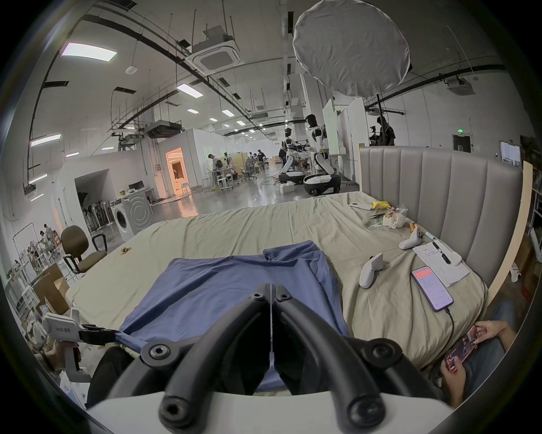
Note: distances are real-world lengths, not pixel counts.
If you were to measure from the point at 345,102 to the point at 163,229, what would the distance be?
726.8 cm

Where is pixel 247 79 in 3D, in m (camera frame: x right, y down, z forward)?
(-1.098, -6.314, 5.527)

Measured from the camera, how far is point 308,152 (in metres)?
2.91

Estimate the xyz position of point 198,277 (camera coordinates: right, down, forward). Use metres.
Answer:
(-0.249, 0.206, 0.489)

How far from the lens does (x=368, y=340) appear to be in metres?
0.22

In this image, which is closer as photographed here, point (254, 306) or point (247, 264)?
point (254, 306)

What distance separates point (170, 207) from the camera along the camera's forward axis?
488.3 centimetres

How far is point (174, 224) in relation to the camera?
1141 mm

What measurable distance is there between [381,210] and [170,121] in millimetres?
8601

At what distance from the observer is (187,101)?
559.7 cm

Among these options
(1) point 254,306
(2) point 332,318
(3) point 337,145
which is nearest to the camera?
(1) point 254,306

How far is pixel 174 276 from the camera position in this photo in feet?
1.69

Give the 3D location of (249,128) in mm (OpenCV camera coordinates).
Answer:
(-1034, -4103, 6704)

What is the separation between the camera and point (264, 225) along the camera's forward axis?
85.4cm

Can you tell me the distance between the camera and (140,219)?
7.274ft

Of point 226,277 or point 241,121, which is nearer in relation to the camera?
point 226,277

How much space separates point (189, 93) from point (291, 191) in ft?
14.10

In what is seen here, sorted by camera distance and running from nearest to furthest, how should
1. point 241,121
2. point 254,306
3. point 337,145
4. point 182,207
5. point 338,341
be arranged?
point 338,341, point 254,306, point 337,145, point 182,207, point 241,121

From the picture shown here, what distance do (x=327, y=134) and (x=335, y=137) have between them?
0.41 m

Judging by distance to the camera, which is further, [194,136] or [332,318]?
[194,136]

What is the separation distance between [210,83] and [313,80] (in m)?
3.74

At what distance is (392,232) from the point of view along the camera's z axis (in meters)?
0.55

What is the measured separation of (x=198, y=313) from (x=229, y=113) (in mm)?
8314
